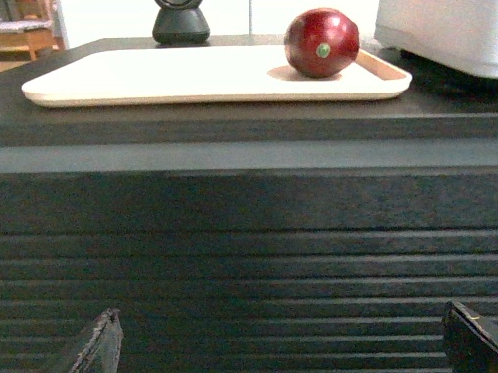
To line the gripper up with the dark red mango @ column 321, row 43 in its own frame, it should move 6.1 cm right and 3.1 cm up.
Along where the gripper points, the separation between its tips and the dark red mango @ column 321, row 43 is 29.6 cm.
